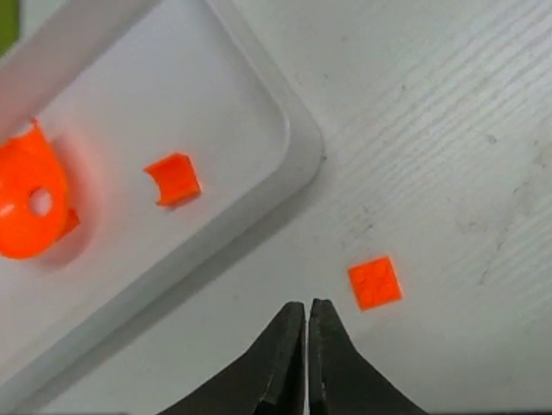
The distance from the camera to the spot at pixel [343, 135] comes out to 21.7 cm.
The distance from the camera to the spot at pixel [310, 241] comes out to 22.0 cm.
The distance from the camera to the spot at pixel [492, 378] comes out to 19.4 cm.
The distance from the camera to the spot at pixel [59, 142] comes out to 26.0 cm.
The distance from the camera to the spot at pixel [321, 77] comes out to 22.1 cm.
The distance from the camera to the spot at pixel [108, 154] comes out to 25.1 cm.
